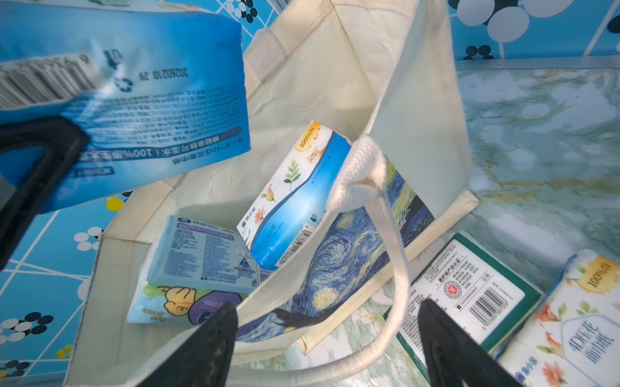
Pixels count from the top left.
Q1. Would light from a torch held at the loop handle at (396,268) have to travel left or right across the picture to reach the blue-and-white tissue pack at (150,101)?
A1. left

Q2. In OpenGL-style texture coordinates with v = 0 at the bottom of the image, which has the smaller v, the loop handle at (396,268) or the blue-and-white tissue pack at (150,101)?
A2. the loop handle

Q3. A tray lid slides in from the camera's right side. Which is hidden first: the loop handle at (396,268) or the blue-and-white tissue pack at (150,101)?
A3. the loop handle

